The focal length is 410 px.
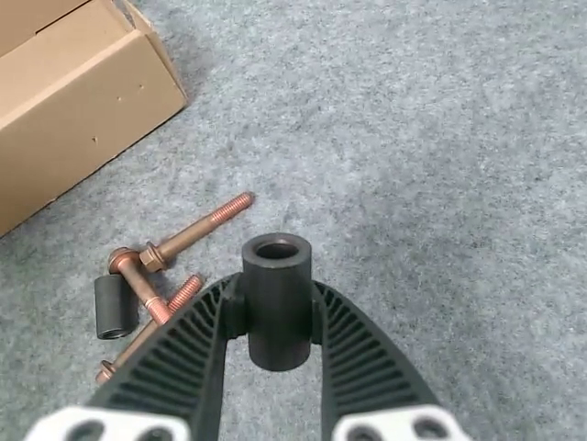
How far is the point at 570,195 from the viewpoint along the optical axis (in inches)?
9.20

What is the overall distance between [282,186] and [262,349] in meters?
0.15

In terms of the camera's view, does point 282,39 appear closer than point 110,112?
No

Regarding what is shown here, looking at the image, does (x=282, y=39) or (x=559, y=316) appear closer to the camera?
(x=559, y=316)

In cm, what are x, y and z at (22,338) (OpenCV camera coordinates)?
(-17.2, 7.2, 25.4)

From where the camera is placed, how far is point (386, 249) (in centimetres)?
23.9

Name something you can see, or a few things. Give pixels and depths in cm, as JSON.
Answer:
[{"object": "black sleeve", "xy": [277, 323], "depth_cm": 12.0}]

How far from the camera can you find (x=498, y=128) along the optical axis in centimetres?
25.9

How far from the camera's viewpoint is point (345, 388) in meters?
0.09

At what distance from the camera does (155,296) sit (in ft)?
0.77

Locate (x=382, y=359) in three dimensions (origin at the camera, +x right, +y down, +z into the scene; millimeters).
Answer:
(18, 31, 94)

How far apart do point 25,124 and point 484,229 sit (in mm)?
270

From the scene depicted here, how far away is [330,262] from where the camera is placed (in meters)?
0.24

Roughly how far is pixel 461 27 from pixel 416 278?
191 millimetres

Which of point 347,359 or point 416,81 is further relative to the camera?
point 416,81

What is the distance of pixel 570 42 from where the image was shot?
0.28 metres

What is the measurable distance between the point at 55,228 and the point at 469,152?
27.8 centimetres

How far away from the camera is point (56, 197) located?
11.49 inches
